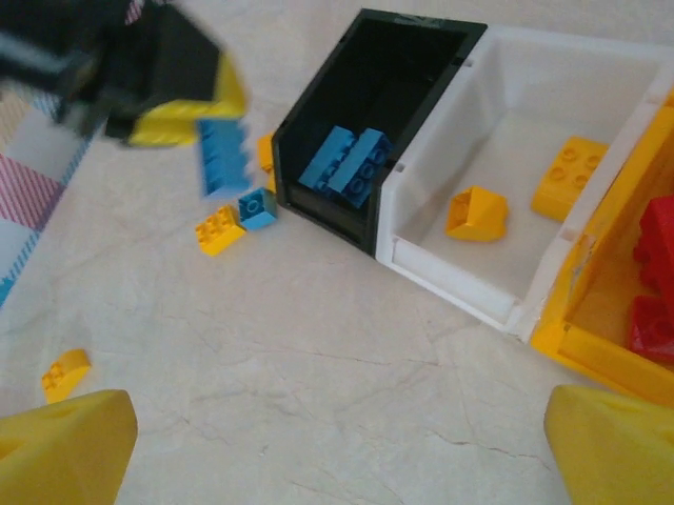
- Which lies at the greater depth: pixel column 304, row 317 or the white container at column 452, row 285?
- pixel column 304, row 317
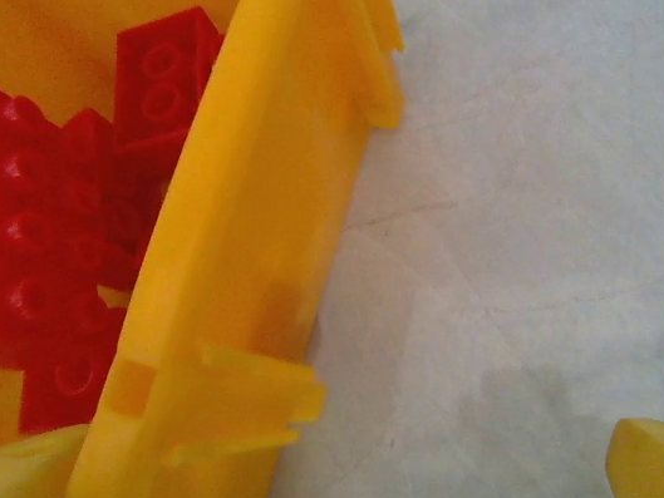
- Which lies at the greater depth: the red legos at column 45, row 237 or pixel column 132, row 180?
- pixel column 132, row 180
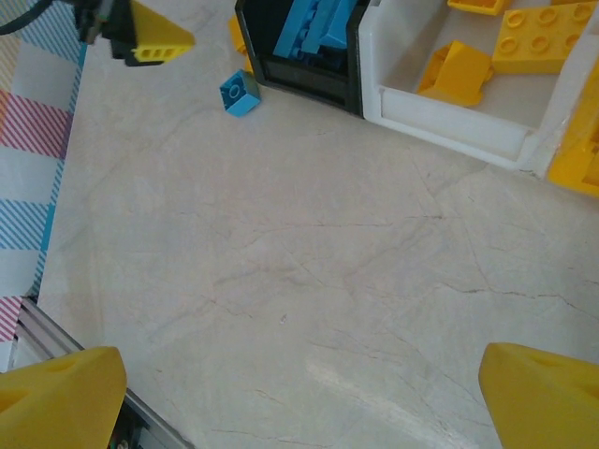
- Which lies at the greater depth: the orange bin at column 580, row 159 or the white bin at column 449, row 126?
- the white bin
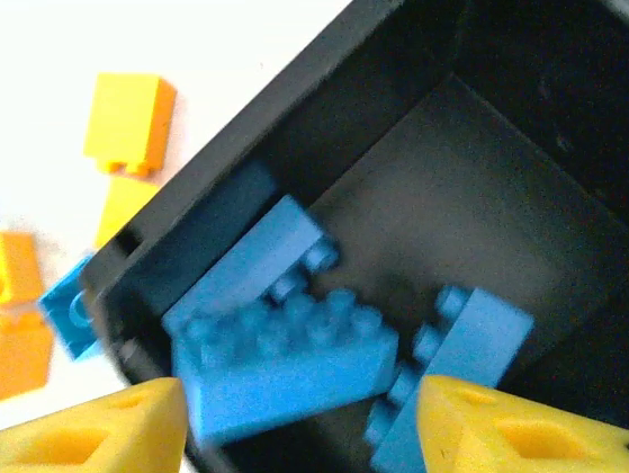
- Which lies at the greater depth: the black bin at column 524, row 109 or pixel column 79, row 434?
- the black bin at column 524, row 109
